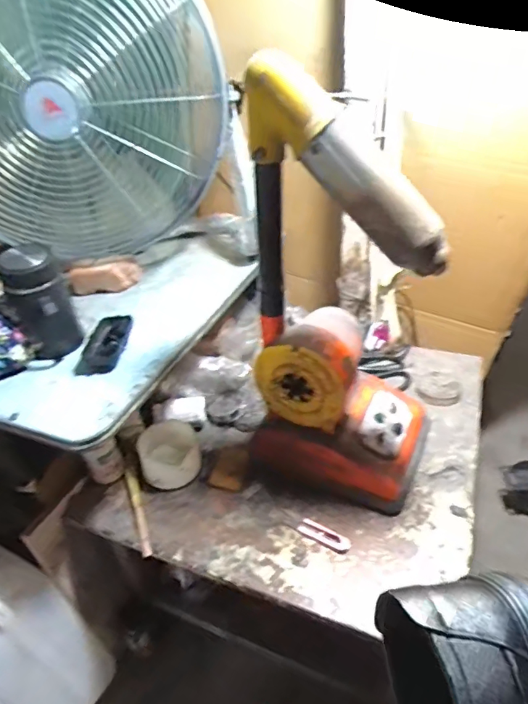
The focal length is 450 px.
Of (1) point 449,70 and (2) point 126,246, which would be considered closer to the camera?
(1) point 449,70

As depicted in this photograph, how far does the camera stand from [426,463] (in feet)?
2.256

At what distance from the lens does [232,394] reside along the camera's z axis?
807mm

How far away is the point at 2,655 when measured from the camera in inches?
24.78

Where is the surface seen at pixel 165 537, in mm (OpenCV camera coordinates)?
(-134, 251, 613)

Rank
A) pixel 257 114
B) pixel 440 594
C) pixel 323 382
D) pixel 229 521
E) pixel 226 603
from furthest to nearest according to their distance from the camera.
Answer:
1. pixel 226 603
2. pixel 229 521
3. pixel 323 382
4. pixel 257 114
5. pixel 440 594

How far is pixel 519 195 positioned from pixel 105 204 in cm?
69.2

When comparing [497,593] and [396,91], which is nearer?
[497,593]

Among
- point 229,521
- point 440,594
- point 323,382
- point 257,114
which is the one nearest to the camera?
point 440,594

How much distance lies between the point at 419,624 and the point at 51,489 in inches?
21.74

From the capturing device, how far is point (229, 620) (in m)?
0.824

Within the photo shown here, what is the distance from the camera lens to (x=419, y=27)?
0.653m

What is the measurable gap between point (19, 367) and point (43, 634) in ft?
1.274

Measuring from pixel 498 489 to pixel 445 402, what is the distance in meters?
0.417

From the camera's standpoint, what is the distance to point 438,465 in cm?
68.2

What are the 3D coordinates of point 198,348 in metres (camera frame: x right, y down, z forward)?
(-0.114, -0.006, 0.794)

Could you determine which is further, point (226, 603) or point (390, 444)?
point (226, 603)

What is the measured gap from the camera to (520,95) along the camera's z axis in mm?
671

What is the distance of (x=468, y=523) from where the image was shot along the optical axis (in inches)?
23.88

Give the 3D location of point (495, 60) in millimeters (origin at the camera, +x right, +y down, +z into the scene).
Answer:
(334, -422, 657)

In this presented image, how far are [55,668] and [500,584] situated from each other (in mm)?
690

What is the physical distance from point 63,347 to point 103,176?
28.1cm

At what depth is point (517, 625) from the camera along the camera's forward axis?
26.0 cm
